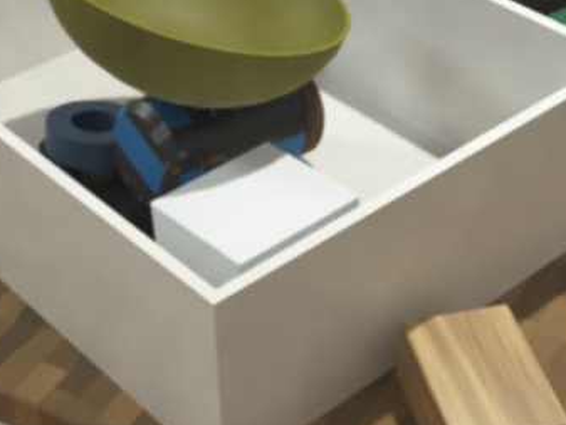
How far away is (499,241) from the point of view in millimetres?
709

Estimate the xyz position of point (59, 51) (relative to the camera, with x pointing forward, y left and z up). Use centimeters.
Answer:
(94.9, 16.6, 11.9)

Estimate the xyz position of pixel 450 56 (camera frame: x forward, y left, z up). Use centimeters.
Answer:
(81.6, -10.6, 9.8)

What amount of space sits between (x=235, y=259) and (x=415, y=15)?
0.254 meters

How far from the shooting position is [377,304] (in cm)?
65.3

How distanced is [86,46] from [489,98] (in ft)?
0.851

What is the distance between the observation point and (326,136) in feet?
2.837

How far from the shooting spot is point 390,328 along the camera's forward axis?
2.209 ft

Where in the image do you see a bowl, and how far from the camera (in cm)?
(188,4), 82.2 cm

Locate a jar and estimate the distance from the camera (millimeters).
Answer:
[207,136], 755 millimeters

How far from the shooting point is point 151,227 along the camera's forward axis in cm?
77.6

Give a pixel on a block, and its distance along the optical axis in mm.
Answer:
[482,402], 618 mm

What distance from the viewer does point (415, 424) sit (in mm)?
662

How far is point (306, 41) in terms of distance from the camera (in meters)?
0.790

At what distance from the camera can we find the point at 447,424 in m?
0.608

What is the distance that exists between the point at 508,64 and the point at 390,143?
109 mm
